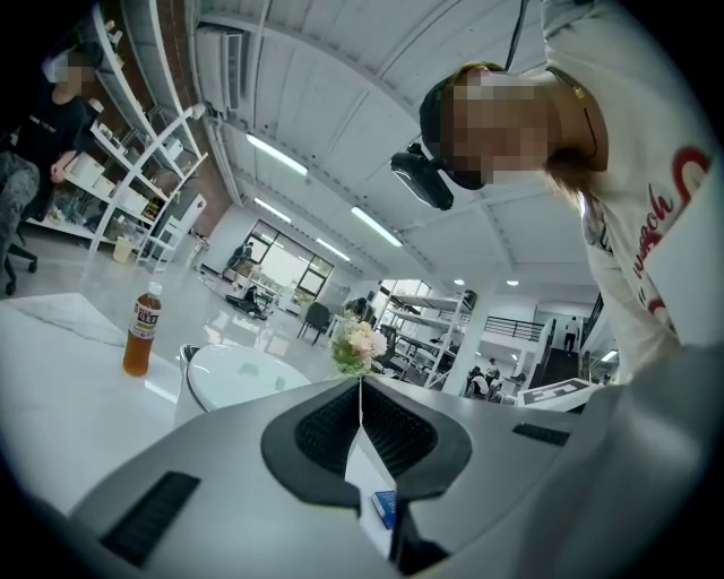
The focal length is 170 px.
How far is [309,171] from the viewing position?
2.66 metres

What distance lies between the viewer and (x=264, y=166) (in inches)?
123.08

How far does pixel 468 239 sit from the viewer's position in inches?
107.00

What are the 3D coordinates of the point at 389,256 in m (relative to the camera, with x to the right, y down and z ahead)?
(0.852, -0.970, 4.890)

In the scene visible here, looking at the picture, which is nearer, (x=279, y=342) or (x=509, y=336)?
(x=279, y=342)

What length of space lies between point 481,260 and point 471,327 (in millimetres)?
1388

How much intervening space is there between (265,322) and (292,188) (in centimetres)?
316.3

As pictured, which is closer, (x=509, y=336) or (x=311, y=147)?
(x=311, y=147)

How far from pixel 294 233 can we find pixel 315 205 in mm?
1602

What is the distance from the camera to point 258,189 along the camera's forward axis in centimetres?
379.8

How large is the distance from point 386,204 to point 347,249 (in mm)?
2376

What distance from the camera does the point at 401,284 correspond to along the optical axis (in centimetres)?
575.9

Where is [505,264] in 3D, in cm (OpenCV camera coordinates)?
(248.3, -43.5, 241.1)

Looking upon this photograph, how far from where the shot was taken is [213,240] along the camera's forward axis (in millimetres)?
4546

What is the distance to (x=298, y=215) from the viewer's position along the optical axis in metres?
4.34

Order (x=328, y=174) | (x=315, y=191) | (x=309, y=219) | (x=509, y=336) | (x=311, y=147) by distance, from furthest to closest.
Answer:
(x=509, y=336)
(x=309, y=219)
(x=315, y=191)
(x=328, y=174)
(x=311, y=147)

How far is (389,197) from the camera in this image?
2.74 m
